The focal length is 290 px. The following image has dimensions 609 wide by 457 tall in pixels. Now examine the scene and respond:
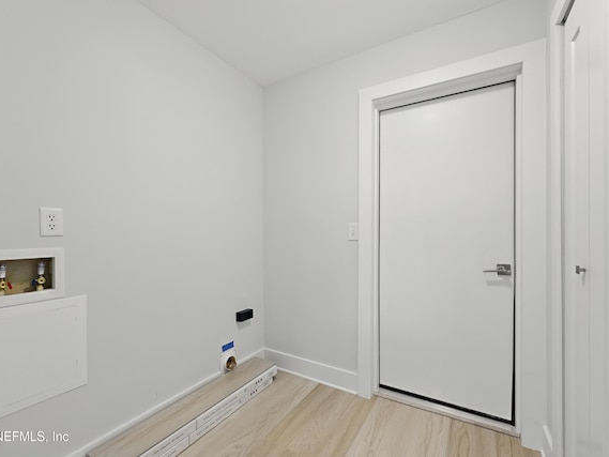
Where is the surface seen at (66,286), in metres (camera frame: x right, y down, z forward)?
(-1.09, 0.26, 1.28)

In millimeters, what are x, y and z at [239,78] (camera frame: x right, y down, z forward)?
(-518, -1179, 2246)

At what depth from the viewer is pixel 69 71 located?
1.28 meters

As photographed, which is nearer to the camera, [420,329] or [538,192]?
[538,192]

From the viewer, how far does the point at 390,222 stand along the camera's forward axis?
2.03m

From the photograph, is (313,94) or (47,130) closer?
(47,130)

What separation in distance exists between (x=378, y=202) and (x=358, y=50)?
1.07 meters

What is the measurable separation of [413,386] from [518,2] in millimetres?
2322

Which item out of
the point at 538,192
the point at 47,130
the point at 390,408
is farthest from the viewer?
the point at 390,408

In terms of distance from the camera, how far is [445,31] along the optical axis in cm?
175

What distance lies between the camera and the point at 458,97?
181 cm

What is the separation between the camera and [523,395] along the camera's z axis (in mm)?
1539

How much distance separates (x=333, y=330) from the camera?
2154 mm

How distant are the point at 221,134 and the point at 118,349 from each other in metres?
1.50

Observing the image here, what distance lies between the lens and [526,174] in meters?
1.54

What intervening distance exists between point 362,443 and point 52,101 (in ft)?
7.42

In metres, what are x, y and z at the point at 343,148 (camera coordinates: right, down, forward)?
(0.27, -0.58, 2.09)

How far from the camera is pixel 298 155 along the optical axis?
7.51 feet

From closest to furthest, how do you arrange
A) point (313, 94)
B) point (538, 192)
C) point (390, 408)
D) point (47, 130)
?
1. point (47, 130)
2. point (538, 192)
3. point (390, 408)
4. point (313, 94)

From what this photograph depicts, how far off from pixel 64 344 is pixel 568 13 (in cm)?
263

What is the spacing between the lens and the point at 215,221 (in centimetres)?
205

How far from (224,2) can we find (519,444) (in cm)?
285

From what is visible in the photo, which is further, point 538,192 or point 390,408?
point 390,408
